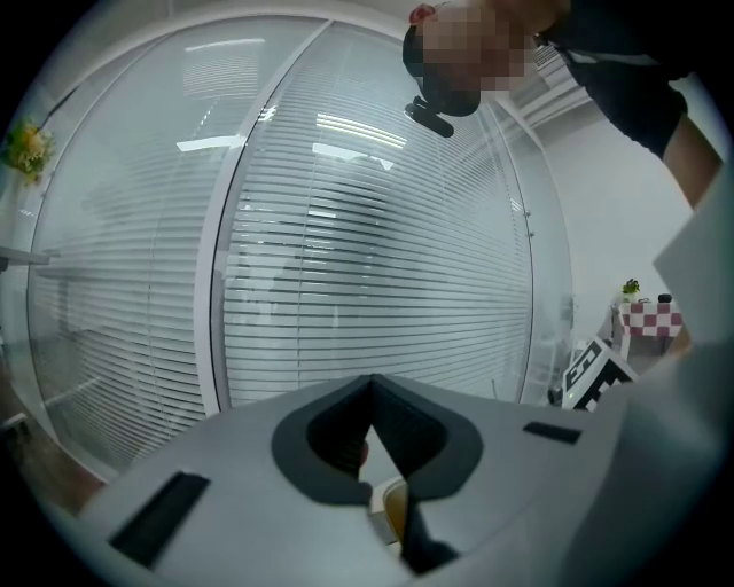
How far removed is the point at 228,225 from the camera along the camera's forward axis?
0.880 ft

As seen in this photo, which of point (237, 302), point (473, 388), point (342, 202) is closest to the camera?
point (237, 302)

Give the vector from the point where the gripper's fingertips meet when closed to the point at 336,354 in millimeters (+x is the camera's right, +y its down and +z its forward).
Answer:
(-72, 72, 228)

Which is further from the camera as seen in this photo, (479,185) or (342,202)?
(479,185)

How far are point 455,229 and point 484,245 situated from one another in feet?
0.455

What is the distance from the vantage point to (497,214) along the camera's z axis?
1.766ft

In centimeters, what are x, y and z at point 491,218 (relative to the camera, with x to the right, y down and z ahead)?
(44.8, -27.2, 52.2)

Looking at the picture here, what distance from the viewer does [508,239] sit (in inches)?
21.89

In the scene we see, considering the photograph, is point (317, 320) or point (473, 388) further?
point (473, 388)

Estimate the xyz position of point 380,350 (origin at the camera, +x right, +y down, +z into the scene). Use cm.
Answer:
(2.7, 12.6, 36.9)

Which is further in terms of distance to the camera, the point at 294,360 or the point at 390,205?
the point at 390,205

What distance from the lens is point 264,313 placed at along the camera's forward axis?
0.296 m

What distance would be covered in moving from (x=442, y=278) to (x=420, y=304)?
97 millimetres

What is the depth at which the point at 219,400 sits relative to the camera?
0.235 m

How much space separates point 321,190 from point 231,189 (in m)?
0.187

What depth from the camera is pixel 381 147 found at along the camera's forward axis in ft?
1.261

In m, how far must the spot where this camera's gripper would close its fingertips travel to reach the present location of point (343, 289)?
0.251

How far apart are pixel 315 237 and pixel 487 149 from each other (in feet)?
2.997

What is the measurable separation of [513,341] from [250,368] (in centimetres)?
84.3

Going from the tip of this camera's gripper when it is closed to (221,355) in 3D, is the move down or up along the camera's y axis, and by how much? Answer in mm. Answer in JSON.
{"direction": "down", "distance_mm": 66}

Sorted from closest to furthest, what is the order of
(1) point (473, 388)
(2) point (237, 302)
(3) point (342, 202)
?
(2) point (237, 302), (3) point (342, 202), (1) point (473, 388)

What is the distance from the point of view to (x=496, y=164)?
22.95 inches

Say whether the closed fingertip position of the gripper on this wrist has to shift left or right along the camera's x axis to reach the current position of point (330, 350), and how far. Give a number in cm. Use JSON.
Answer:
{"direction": "left", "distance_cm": 8.2}

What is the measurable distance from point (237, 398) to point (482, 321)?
66.6 cm

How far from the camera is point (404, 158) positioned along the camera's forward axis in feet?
1.333

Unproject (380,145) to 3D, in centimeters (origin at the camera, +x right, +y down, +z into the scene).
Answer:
(3.3, -40.2, 38.3)

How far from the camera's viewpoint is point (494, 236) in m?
0.522
